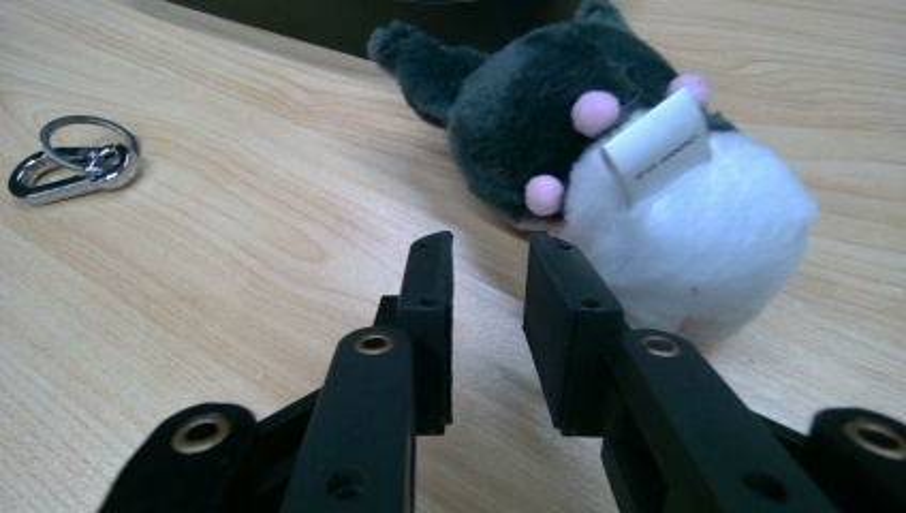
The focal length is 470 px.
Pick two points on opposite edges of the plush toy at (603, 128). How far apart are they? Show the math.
True size ≈ 5.6 cm
Edges: (523, 225), (662, 59)
Apparent size = √((662 − 523)² + (225 − 59)²) = 217 px
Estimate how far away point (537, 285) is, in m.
0.09
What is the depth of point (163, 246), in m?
0.16
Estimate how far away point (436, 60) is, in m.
0.14
